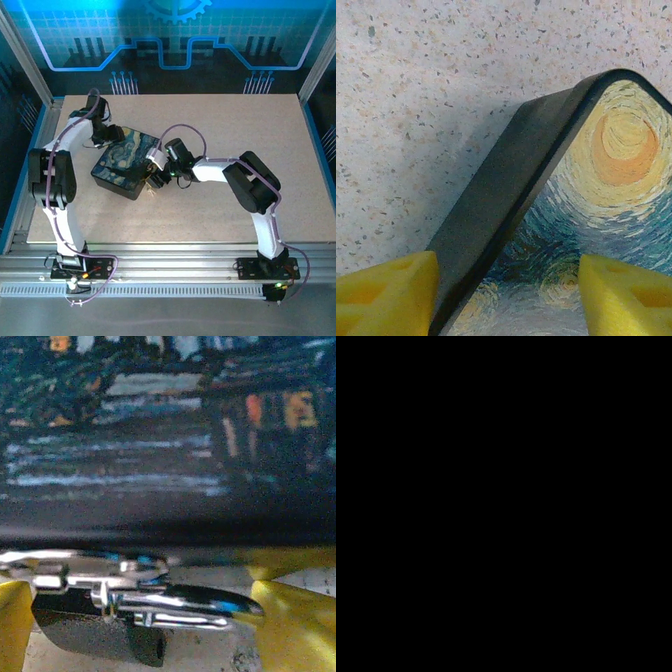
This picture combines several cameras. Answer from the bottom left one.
[INFO] tool-frame planar fingertip move to the padlock at pixel x=94, y=639: left: 1.3 centimeters and down: 0.8 centimeters
